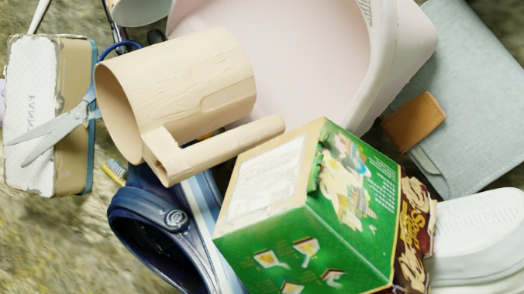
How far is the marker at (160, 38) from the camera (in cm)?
67.0
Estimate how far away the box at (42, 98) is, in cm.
74.5
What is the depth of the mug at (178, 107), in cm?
54.5
